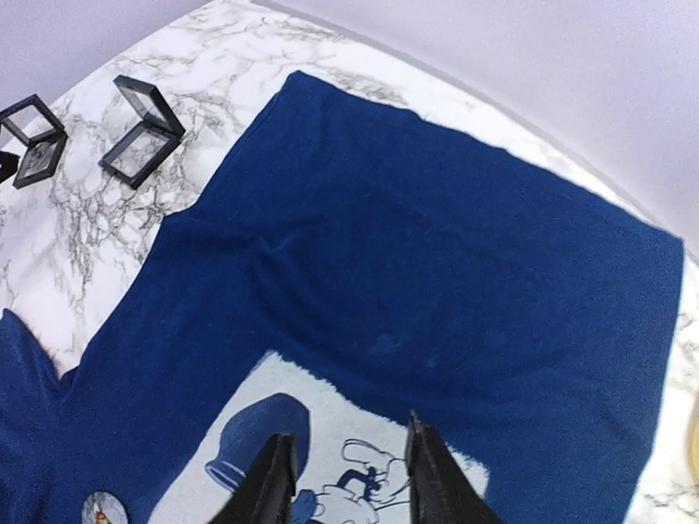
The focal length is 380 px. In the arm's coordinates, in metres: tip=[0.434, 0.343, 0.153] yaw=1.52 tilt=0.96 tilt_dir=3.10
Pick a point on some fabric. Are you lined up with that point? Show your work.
Fabric: at (369, 266)
Going straight down, the gripper lands at: (346, 449)
Gap right in the picture ≈ 0.019 m
Gap up in the picture ≈ 0.125 m
Picture right, in the arm's axes = (cos(yaw), sin(yaw)) = (cos(1.52), sin(1.52)) = (0.051, 0.999)
Picture up, in the arm's axes = (-sin(yaw), cos(yaw)) = (-0.999, 0.051)
Move = gap right × picture right + gap up × picture up = 0.019 × (0.051, 0.999) + 0.125 × (-0.999, 0.051) = (-0.124, 0.025) m
Goal = tip + move = (0.434, 0.343) + (-0.124, 0.025) = (0.310, 0.368) m
Length of the move = √((-0.124)² + 0.025²) = 0.126 m
Lined up (within 0.02 m)? 0.126 ≥ 0.02, so no
